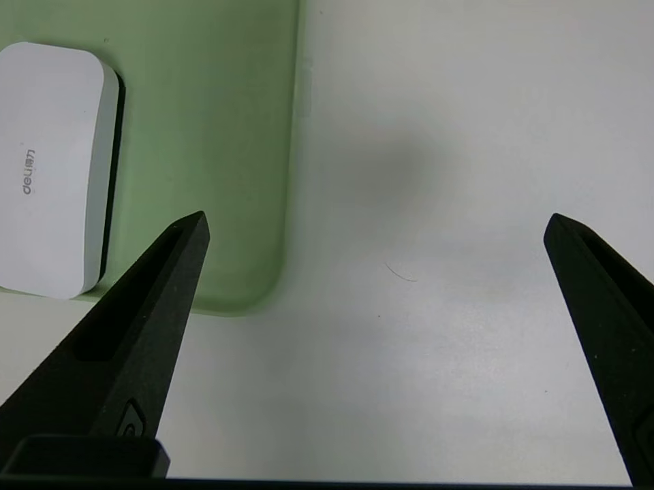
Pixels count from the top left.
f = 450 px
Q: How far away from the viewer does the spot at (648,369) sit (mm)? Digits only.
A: 80
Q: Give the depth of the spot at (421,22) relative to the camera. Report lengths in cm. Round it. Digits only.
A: 23
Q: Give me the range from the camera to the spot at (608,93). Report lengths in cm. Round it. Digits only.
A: 23
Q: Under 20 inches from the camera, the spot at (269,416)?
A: Yep
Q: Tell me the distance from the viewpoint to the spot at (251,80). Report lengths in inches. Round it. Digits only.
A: 10
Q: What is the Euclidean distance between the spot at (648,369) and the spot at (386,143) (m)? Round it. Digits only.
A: 0.18
